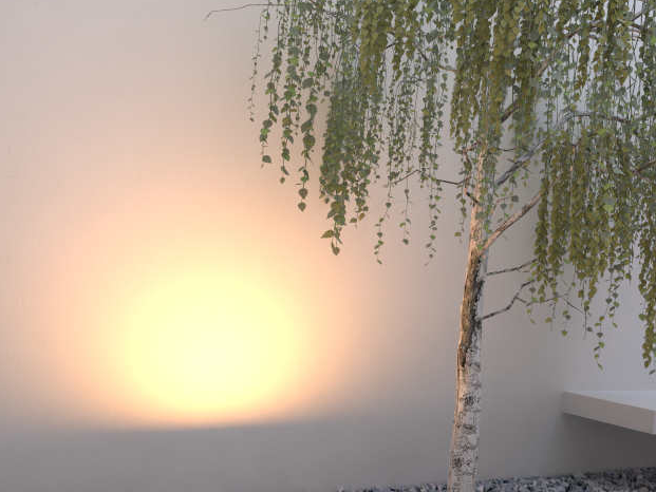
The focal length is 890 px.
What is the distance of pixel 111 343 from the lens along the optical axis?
352 cm

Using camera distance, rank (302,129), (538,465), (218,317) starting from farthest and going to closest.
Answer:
(538,465), (218,317), (302,129)

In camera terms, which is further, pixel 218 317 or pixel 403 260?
pixel 403 260

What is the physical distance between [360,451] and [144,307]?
1.06 meters

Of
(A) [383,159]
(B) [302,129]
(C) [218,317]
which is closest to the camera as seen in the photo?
(B) [302,129]

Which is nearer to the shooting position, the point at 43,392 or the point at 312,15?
the point at 43,392

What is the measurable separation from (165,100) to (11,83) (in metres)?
0.48

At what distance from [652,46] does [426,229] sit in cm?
152

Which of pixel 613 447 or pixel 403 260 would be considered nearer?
pixel 403 260

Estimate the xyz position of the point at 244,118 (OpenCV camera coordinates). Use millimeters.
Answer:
(-316, -492, 3688)

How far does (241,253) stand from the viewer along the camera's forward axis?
3.68 metres

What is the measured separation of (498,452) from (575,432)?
0.45m

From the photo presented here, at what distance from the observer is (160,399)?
3577mm

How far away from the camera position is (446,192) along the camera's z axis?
3988 mm

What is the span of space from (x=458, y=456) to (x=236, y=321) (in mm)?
1023

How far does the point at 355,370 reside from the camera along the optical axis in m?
3.84

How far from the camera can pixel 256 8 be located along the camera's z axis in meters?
3.71

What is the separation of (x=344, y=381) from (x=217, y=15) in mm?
1534

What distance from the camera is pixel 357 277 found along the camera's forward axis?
12.6 ft

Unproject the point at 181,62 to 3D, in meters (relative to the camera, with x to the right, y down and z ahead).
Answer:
(-0.53, -0.68, 3.61)

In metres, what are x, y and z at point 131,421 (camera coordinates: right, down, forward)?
(-0.68, 0.65, 3.54)

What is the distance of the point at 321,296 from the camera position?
379cm

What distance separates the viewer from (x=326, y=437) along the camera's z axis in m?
3.79
